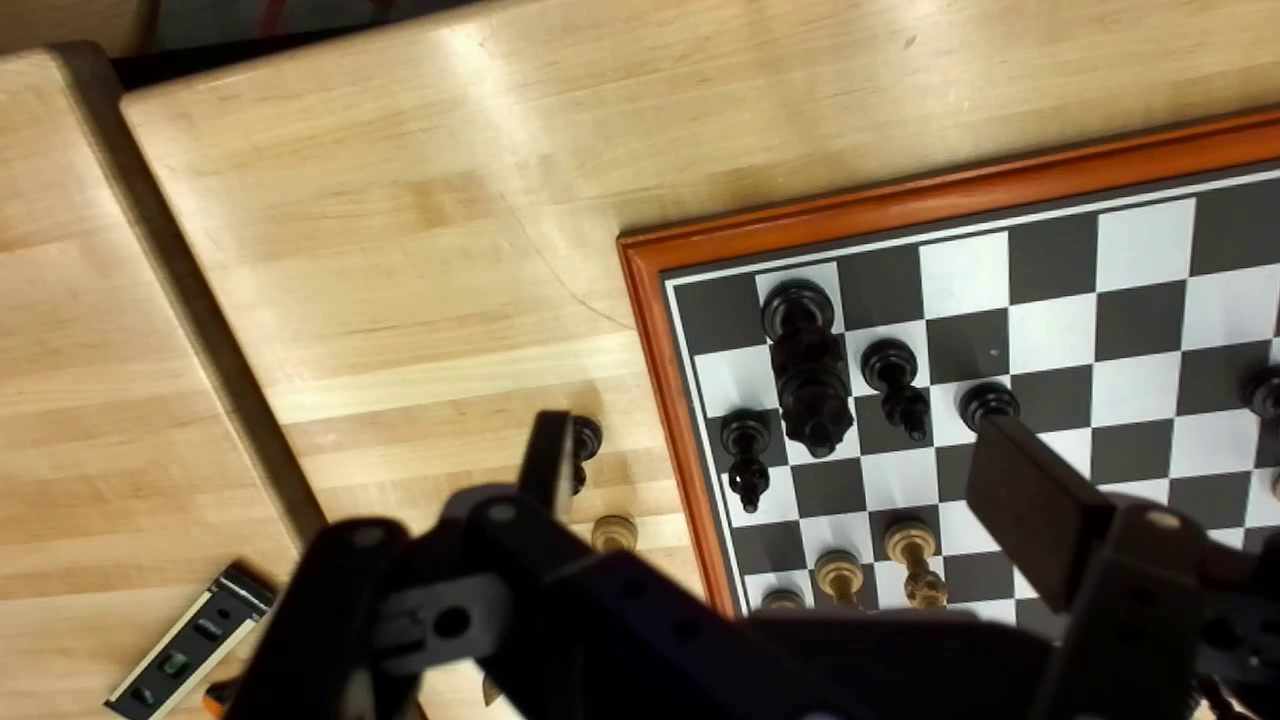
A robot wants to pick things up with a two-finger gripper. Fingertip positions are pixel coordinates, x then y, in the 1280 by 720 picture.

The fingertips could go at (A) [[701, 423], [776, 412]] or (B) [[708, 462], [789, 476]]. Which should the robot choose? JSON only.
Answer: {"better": "B", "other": "misses"}

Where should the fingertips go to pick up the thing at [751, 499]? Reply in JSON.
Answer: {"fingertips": [[715, 470], [781, 465]]}

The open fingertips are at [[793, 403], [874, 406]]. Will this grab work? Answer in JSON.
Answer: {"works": false, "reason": "finger_hits_object"}

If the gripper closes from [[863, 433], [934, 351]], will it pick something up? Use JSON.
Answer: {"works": true}

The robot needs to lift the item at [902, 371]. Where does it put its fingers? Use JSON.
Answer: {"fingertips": [[874, 427], [923, 359]]}

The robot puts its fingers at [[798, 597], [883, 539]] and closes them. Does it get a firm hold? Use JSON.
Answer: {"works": false, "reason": "blocked"}

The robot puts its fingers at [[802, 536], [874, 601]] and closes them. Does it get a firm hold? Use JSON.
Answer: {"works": true}

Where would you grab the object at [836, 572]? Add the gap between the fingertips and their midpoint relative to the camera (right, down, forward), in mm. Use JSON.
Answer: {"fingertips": [[795, 545], [881, 593]], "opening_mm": 64, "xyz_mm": [120, 127, 447]}

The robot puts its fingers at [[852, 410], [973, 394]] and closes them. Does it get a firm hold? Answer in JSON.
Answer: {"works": false, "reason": "finger_hits_object"}

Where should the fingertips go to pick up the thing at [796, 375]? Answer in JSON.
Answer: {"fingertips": [[754, 398], [870, 380]]}

